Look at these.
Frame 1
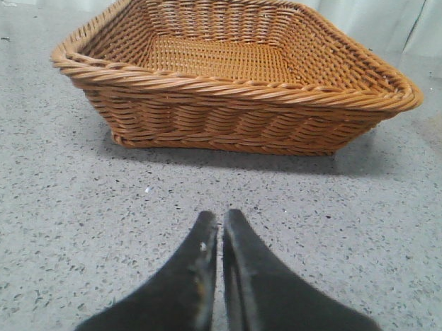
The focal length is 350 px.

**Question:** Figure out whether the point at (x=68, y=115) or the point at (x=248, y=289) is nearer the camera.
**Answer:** The point at (x=248, y=289)

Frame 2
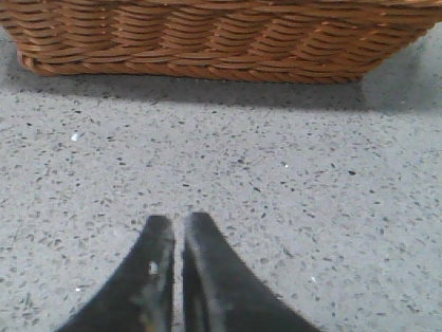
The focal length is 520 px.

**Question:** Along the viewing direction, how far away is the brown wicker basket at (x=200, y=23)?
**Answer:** 219 millimeters

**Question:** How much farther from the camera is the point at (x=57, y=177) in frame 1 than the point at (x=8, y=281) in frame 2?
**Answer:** 66 millimeters

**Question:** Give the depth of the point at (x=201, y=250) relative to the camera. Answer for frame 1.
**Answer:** 84 millimeters

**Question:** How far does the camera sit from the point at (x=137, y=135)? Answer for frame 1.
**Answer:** 245 millimeters

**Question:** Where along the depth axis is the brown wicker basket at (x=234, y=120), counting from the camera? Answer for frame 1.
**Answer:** 234 millimeters

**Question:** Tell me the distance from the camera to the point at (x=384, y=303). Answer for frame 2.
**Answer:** 171 millimeters

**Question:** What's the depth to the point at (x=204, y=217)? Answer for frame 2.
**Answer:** 113 millimeters

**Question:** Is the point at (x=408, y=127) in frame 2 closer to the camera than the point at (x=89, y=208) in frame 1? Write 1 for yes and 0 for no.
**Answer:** 0

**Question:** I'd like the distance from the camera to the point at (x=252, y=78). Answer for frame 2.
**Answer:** 258 millimeters

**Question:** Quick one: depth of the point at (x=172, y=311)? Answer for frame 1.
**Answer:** 57 millimeters

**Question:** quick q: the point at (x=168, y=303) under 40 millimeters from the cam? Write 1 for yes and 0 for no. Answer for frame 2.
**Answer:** 0

